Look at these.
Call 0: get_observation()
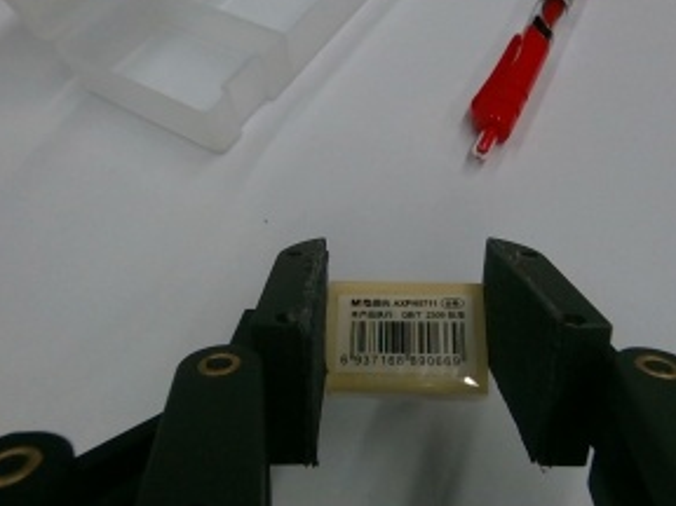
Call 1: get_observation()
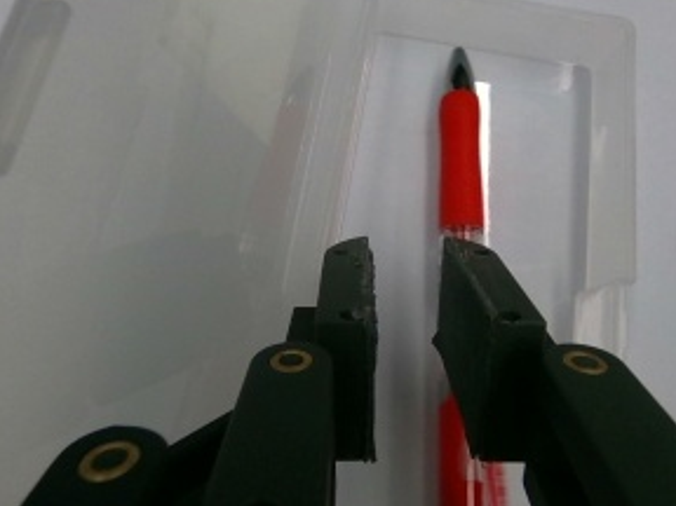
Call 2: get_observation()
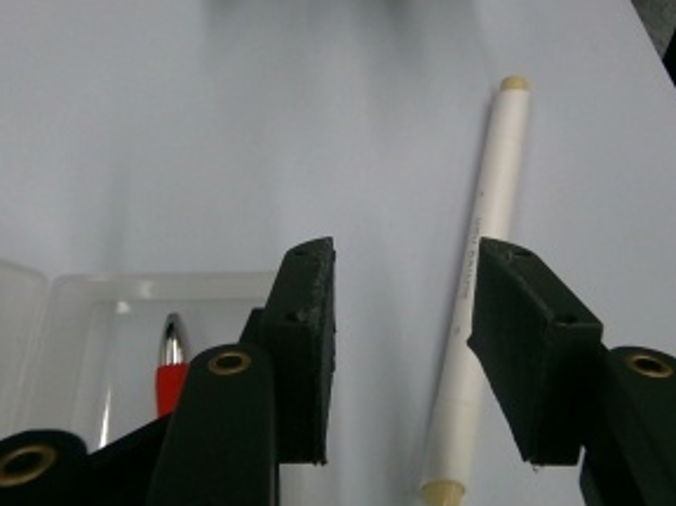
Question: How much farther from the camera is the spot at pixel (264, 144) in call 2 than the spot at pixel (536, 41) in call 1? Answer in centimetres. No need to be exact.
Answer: 4 cm

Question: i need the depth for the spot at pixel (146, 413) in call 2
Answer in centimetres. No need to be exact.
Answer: 15 cm

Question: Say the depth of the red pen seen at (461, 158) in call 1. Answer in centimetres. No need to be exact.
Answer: 14 cm

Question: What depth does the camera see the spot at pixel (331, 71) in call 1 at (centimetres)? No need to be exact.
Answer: 15 cm

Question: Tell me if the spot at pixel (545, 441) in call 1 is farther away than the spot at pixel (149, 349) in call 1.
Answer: Nope

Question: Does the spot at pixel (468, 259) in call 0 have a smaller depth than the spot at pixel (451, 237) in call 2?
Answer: Yep

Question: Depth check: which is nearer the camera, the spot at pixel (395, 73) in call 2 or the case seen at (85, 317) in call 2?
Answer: The case seen at (85, 317) in call 2

